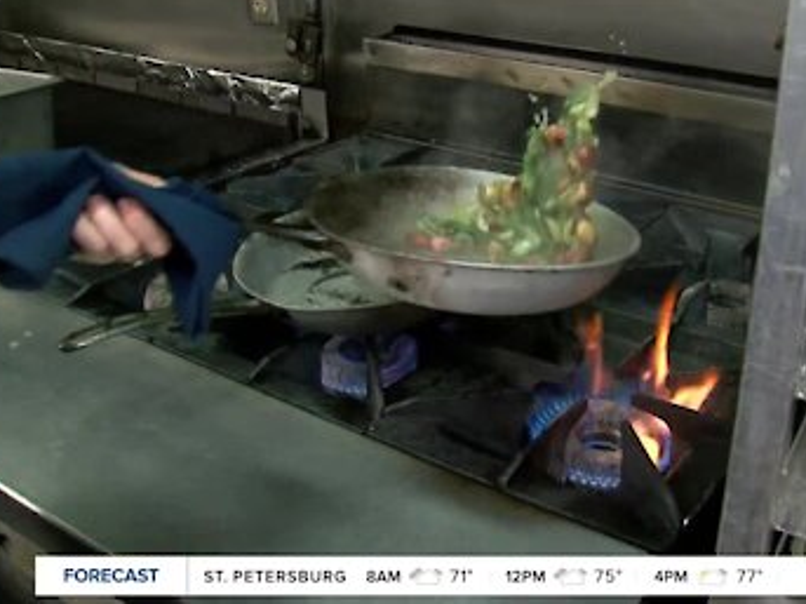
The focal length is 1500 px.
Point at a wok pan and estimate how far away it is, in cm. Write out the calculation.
Position in the image: (285, 294)
Edges: (59, 346), (421, 309)
Apparent span = √((421 − 59)² + (346 − 309)²) = 364 px
Actual span ≈ 45.1 cm
Distance = focal length × actual span ÷ apparent span = 1500 × 45.1 ÷ 364 = 185.9 cm
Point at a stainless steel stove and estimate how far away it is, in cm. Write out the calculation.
Position in the image: (504, 363)
Edges: (62, 278), (729, 410)
Apparent span = √((729 − 62)² + (410 − 278)²) = 680 px
Actual span ≈ 78.3 cm
Distance = focal length × actual span ÷ apparent span = 1500 × 78.3 ÷ 680 = 172.7 cm
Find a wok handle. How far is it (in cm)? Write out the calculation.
Position in the image: (146, 323)
Edges: (59, 341), (262, 304)
Apparent span = √((262 − 59)² + (341 − 304)²) = 206 px
Actual span ≈ 24.1 cm
Distance = focal length × actual span ÷ apparent span = 1500 × 24.1 ÷ 206 = 175.5 cm
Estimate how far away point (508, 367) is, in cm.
172.9
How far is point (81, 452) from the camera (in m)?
1.623
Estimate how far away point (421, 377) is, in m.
1.747
